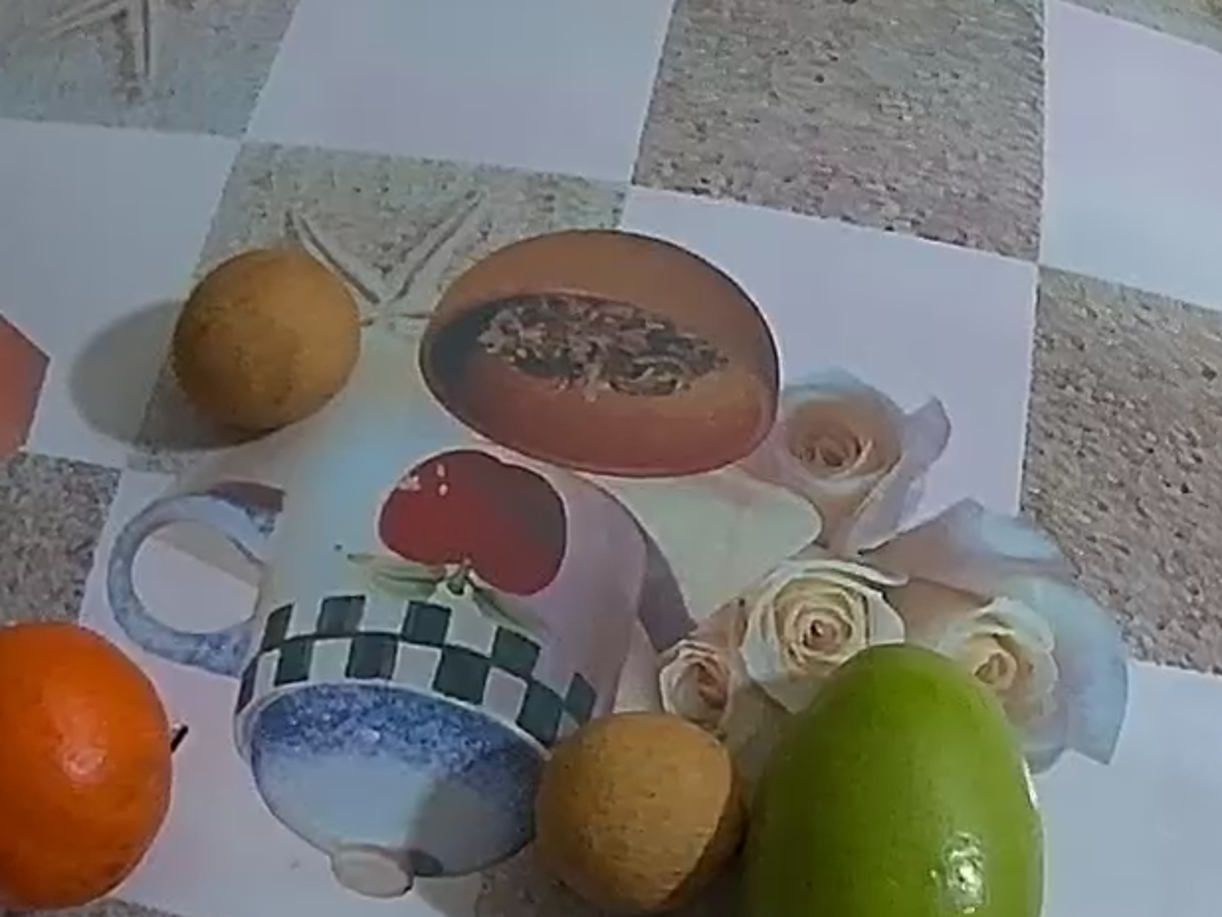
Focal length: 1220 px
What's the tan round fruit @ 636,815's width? about 2.4 centimeters
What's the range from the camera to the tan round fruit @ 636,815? about 14.0 centimeters
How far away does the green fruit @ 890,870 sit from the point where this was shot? about 12.8 centimeters
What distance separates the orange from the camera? about 13.0 centimeters
